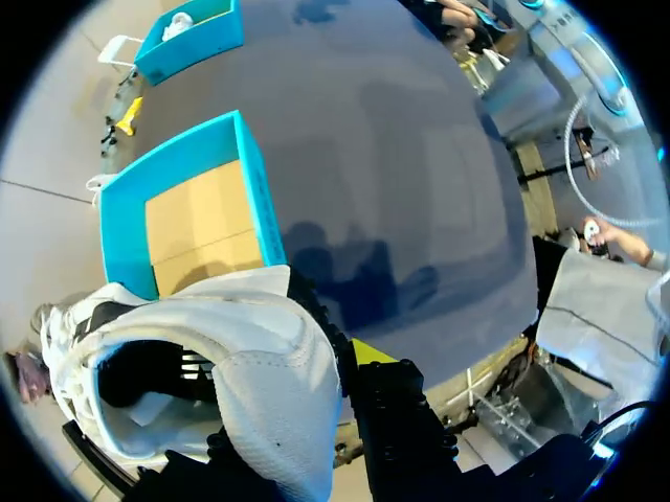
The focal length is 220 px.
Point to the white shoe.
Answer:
(246, 335)

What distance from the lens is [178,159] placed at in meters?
0.279

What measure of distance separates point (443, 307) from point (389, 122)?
1.336 feet

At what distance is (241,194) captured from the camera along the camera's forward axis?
37.0cm

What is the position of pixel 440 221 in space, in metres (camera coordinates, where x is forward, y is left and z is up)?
(0.411, -0.218, 0.071)

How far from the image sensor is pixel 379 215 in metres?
0.398

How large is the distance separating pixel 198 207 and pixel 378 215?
344 mm

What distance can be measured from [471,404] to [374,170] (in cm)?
199.4

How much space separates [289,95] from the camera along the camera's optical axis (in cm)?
37.9

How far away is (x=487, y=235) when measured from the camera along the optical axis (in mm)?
424

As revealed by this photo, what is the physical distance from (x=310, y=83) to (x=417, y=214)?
37.5 centimetres

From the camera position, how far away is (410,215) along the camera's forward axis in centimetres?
40.4

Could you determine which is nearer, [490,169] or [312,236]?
[312,236]

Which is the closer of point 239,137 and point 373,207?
point 239,137

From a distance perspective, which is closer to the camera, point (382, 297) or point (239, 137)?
point (239, 137)

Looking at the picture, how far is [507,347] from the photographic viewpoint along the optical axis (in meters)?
1.303

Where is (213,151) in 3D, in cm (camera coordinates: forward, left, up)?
(30.7, 20.5, 17.9)

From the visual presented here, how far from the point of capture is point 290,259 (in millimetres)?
384
